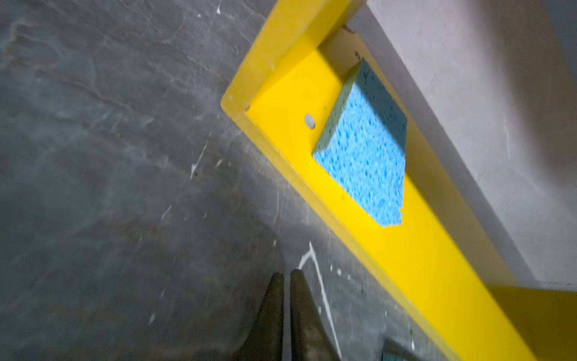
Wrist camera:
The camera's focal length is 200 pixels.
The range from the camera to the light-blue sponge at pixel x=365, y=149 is 5.5 in.
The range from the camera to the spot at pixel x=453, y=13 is 12.2 in.
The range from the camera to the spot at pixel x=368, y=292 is 5.4 in.
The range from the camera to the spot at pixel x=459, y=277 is 8.0 in.
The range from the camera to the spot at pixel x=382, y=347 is 5.2 in.
